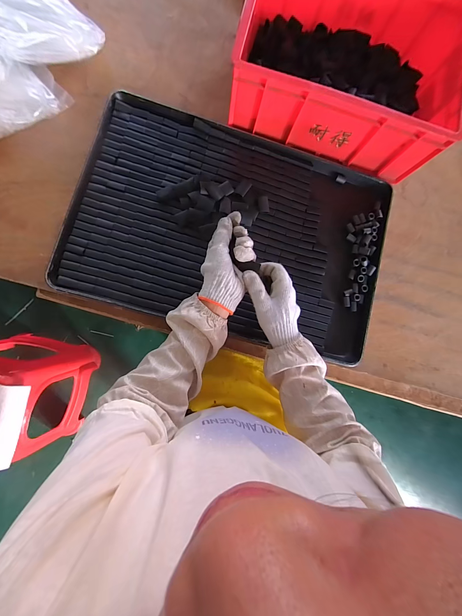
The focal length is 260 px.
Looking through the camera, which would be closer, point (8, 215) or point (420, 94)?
point (8, 215)

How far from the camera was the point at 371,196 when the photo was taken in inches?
22.47

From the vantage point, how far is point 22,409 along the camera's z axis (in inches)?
29.16

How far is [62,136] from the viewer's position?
0.515 meters

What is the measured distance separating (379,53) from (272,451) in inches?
32.01

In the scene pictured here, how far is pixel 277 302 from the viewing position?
0.392 meters

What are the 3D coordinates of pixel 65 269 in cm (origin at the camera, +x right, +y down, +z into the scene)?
(-29.4, -6.9, 46.5)

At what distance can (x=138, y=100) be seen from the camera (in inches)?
20.25

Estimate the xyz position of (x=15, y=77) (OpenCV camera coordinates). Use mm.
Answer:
(-383, -410, 465)

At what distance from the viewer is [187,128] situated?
0.523 m

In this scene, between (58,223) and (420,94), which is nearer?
(58,223)

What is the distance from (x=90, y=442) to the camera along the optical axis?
0.272 m

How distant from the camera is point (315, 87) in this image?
1.381 feet

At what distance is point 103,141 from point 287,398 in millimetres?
577

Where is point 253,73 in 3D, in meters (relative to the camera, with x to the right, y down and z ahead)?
(0.036, -0.379, 0.422)

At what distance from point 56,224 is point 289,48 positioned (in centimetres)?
58.8

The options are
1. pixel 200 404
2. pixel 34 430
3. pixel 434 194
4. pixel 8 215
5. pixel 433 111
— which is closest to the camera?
pixel 200 404

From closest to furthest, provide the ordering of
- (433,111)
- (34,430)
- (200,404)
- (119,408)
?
(119,408)
(200,404)
(433,111)
(34,430)

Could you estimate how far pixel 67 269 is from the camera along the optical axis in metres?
0.466

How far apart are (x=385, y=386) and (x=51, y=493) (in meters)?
0.586

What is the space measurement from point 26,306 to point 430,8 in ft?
5.194

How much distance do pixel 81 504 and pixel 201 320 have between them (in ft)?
0.775
